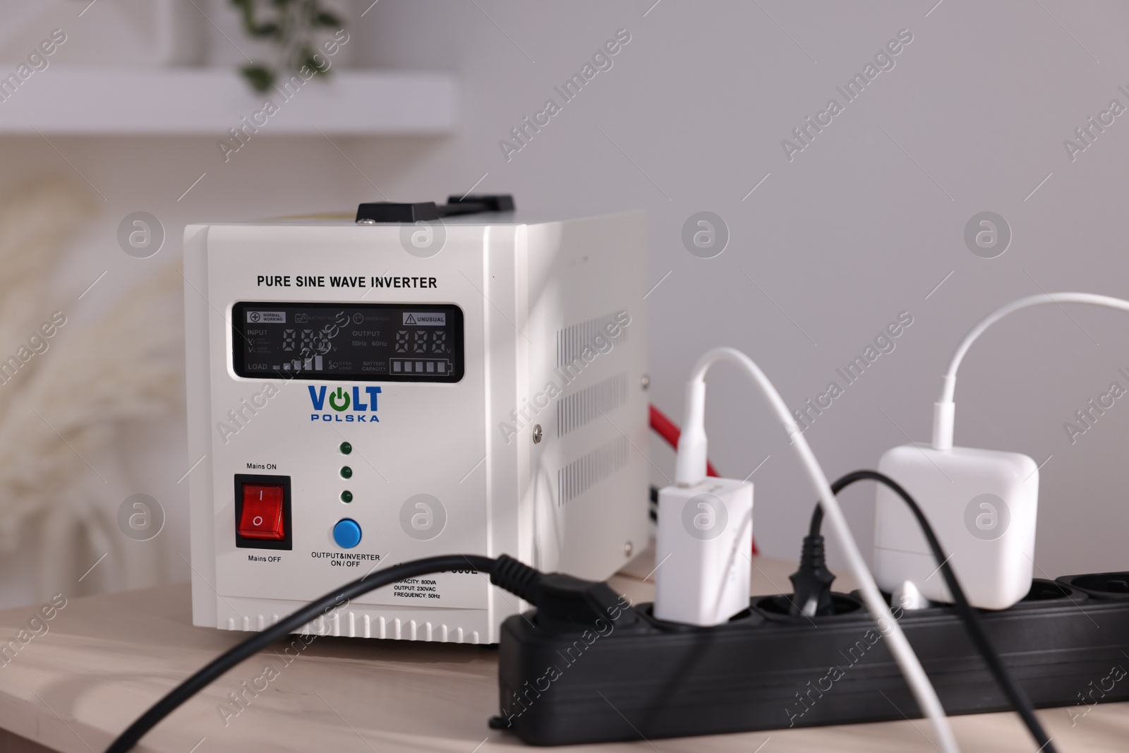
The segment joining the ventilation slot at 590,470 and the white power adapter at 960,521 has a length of 21.6 cm.
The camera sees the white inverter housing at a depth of 74.7 cm.
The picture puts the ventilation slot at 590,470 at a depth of 84.7 cm.
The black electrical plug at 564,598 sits 66.9 cm from the camera.
